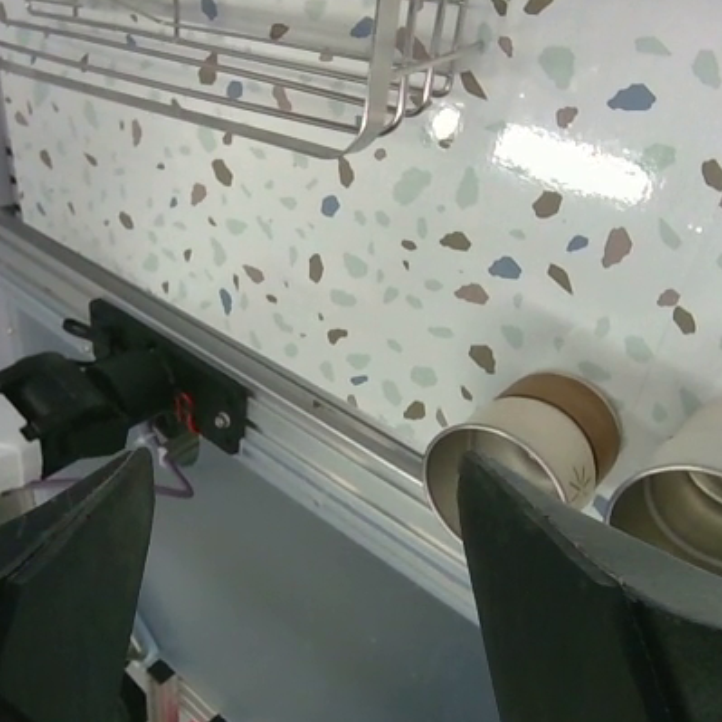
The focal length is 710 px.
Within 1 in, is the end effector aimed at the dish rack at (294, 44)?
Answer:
No.
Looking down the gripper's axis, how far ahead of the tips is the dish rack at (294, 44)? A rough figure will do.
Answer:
13 in.
